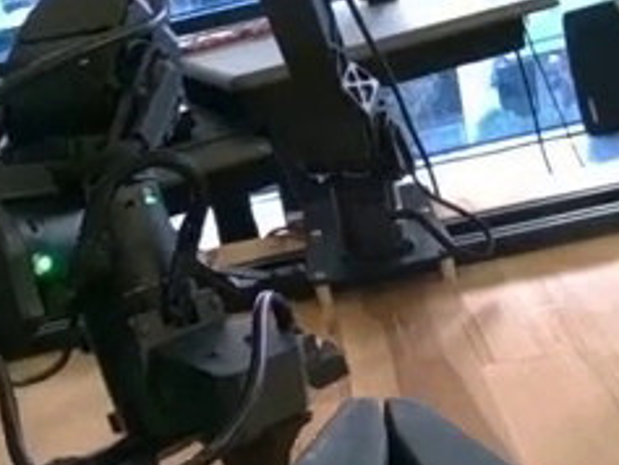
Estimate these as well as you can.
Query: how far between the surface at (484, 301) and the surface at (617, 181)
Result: around 21.9 cm
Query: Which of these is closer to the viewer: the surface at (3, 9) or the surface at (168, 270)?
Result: the surface at (168, 270)
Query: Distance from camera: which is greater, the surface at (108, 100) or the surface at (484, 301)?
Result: the surface at (484, 301)
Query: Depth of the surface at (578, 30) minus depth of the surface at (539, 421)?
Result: around 296.6 cm
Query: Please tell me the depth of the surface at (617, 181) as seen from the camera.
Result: around 78.0 cm
